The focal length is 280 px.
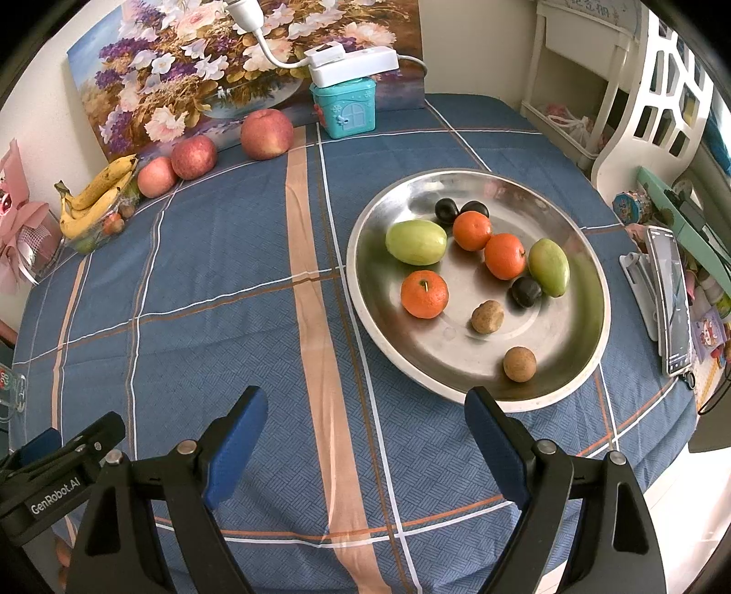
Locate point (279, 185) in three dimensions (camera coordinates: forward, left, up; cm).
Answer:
(30.1, 10.1, 15.4)

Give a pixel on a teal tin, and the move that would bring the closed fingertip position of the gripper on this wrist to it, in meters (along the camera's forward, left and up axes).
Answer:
(345, 108), offset (0.178, 0.026, 0.316)

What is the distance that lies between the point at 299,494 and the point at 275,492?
0.019 meters

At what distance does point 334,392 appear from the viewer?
201 millimetres

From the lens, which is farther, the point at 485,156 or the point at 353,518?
the point at 485,156

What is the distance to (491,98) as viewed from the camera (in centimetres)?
42.1

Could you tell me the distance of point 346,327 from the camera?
0.732 feet

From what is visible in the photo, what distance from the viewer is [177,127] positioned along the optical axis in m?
0.319

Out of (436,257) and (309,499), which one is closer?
(309,499)

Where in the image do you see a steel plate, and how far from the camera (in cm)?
(576,366), 16.8 cm

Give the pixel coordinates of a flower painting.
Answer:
[219, 60]

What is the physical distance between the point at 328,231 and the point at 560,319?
23.5 centimetres

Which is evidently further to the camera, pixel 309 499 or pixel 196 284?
pixel 196 284

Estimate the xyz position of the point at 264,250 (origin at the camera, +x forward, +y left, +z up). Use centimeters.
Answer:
(26.4, 9.9, 6.4)

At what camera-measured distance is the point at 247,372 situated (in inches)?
8.36

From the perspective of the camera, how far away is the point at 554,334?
20.3 cm

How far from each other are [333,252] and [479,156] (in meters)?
0.248

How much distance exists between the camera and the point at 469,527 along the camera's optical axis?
0.480ft

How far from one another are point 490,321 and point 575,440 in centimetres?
12.7

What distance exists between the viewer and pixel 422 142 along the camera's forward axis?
33.0 cm

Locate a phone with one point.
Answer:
(670, 297)
